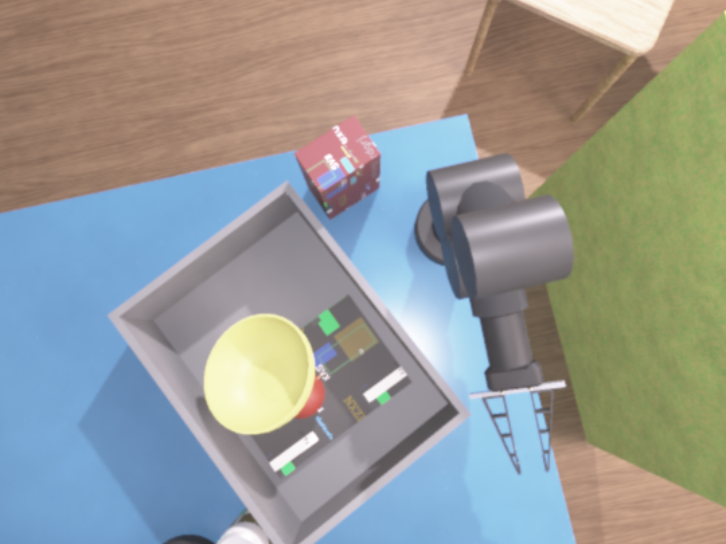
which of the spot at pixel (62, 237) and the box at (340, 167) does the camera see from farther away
spot at pixel (62, 237)
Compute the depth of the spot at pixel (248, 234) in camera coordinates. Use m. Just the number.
0.811
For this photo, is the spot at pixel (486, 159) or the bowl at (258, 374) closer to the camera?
spot at pixel (486, 159)
